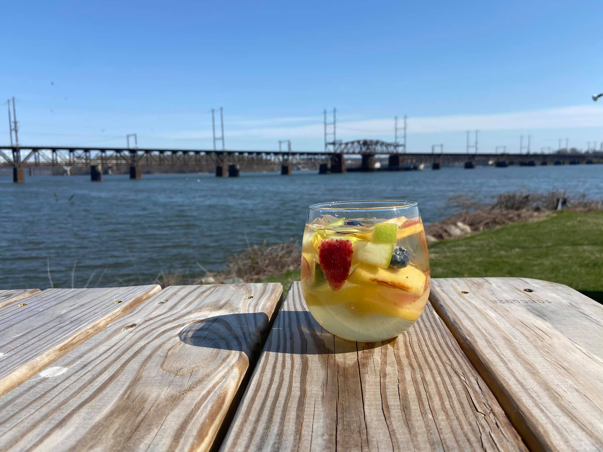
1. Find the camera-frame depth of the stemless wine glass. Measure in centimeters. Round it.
44 centimetres
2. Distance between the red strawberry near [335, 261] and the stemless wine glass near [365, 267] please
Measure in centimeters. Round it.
2 centimetres
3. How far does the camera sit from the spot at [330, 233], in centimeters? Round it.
46 centimetres
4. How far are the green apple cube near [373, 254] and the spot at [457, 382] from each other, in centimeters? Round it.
11 centimetres
